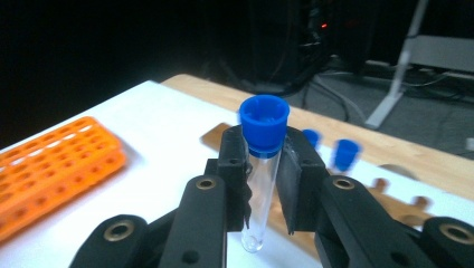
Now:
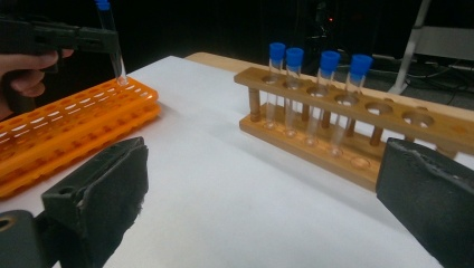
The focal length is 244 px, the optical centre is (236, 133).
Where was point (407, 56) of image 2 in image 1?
[401, 66]
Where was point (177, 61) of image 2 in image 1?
[153, 89]
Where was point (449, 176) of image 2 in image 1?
on the gripper
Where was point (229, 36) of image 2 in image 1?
[220, 44]
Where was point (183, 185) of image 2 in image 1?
out of view
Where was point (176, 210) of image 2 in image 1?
out of view
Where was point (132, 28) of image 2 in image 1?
[115, 41]
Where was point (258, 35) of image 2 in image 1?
[250, 43]
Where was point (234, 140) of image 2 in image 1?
hidden
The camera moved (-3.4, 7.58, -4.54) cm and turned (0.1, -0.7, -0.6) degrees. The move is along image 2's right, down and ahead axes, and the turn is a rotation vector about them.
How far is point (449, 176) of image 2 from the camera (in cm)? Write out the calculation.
Same point in image 1: it moves with the camera, so can't triangulate
Estimated depth ~ 6.3 cm
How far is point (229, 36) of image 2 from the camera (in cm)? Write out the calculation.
Same point in image 1: (220, 44)
Lens distortion: small
With the camera's turn undone = (220, 44) rotated by (-0.1, 0.7, 0.6) degrees = (224, 44)
Parallax in y = 44 - 36 = 8 px, too small to triangulate
Estimated depth ~ 162.8 cm
